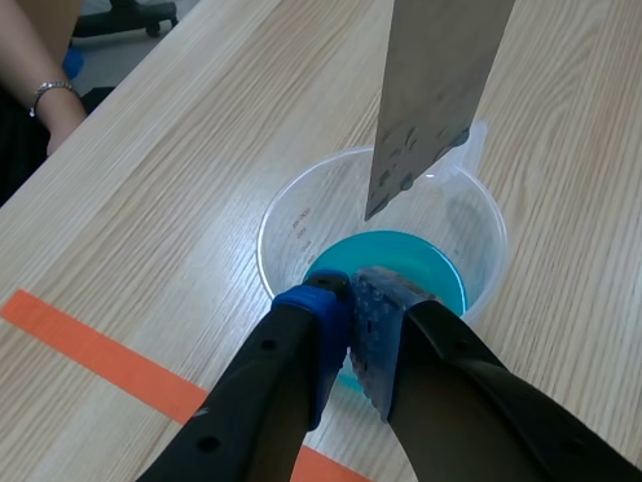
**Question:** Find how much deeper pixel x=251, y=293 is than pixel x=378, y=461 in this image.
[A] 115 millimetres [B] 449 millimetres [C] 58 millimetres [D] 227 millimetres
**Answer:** [C] 58 millimetres

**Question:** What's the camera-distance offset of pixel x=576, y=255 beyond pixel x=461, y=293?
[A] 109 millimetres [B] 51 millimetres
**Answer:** [B] 51 millimetres

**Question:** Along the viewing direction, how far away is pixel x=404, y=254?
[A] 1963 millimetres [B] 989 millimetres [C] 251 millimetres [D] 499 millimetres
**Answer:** [C] 251 millimetres

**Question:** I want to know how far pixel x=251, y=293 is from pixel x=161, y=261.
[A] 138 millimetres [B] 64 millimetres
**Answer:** [B] 64 millimetres

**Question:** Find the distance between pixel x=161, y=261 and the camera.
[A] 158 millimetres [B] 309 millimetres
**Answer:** [B] 309 millimetres

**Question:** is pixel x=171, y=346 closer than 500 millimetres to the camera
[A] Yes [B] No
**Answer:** [A] Yes

